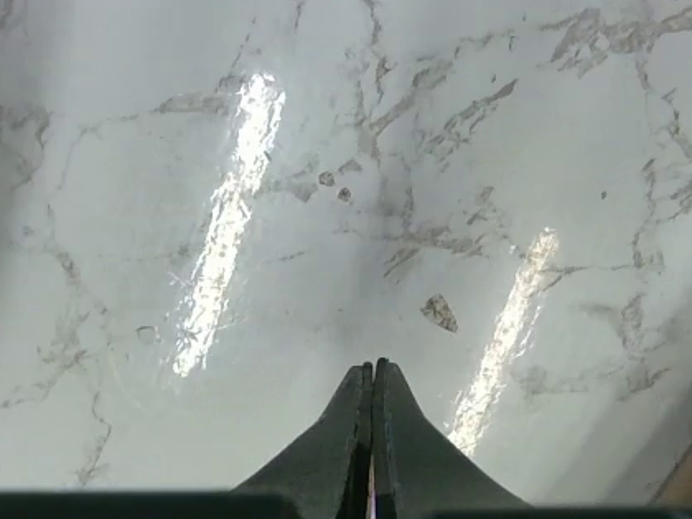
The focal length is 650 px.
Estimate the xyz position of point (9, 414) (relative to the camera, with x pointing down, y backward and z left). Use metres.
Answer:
(0.042, -0.175, 0.090)

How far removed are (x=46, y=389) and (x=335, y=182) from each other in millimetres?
95

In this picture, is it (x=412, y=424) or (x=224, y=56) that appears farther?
(x=224, y=56)

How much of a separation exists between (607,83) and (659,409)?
0.086 metres

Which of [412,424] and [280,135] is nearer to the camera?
[412,424]

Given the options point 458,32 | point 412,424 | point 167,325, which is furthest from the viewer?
point 167,325

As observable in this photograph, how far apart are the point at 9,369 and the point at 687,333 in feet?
0.580

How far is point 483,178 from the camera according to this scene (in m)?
0.153

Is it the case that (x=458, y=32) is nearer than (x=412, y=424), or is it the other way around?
(x=412, y=424)

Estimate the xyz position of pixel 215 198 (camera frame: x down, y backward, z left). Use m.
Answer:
(-0.014, -0.158, 0.031)

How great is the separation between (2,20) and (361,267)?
98 mm

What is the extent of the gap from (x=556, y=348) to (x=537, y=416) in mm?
20

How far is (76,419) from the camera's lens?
6.85 inches

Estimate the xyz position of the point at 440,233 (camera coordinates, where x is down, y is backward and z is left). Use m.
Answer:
(-0.006, -0.157, -0.023)

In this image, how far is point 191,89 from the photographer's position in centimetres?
15.2

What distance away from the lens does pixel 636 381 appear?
0.537 ft

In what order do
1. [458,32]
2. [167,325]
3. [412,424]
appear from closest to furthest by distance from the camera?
1. [412,424]
2. [458,32]
3. [167,325]

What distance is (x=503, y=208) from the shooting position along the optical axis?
155 millimetres

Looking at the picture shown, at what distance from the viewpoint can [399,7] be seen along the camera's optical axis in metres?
0.146

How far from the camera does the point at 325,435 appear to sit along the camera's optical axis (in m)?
0.101

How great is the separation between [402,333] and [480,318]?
0.79 inches

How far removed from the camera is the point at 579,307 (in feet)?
0.524

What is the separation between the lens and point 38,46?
0.151 metres
